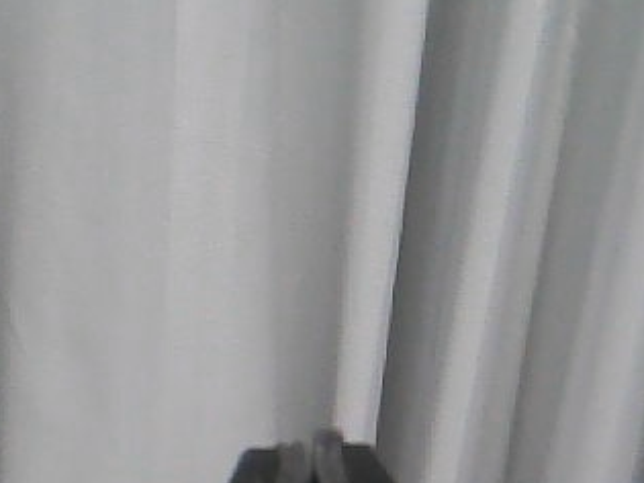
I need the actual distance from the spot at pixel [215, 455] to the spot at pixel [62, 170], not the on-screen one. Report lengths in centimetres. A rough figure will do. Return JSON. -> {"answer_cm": 20}
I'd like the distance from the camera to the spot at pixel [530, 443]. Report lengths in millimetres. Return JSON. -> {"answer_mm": 694}
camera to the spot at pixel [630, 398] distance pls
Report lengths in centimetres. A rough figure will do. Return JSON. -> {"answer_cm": 66}
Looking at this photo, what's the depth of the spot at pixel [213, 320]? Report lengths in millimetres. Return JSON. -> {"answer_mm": 606}
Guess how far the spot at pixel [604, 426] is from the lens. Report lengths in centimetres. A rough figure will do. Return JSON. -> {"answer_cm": 66}
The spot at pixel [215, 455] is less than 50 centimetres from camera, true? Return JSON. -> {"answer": false}
